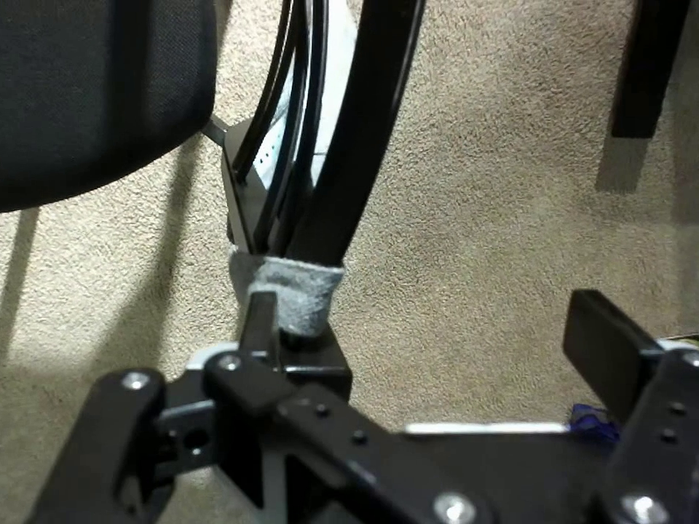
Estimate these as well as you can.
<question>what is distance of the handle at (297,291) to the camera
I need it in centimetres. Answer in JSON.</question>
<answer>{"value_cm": 18.2}</answer>
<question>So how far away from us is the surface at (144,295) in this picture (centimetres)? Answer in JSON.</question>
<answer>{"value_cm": 111.1}</answer>
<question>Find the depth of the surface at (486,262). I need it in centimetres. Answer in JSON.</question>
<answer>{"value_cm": 115.5}</answer>
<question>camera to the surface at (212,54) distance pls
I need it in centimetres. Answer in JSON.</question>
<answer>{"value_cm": 56.6}</answer>
